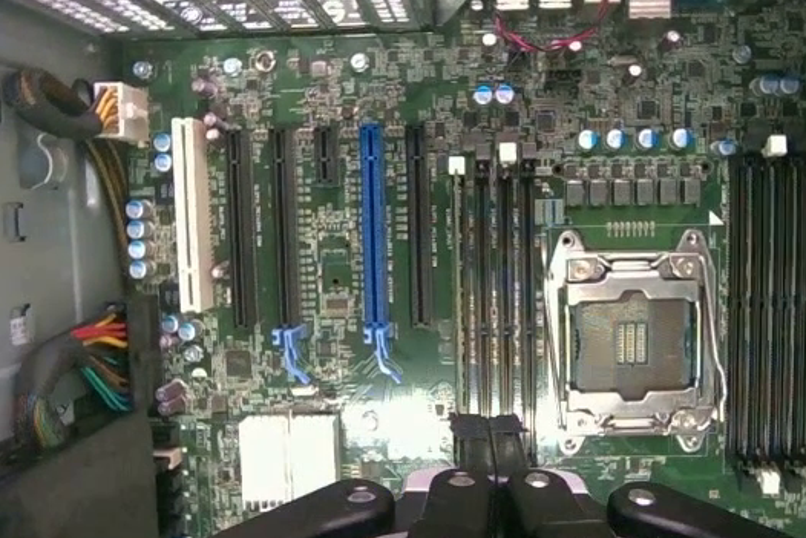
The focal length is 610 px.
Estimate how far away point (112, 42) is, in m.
0.273
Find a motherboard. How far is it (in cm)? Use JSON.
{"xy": [396, 233], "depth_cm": 27.8}
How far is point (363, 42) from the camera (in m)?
0.273
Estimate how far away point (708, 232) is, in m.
0.274
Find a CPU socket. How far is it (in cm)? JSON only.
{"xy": [632, 318], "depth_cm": 27.5}
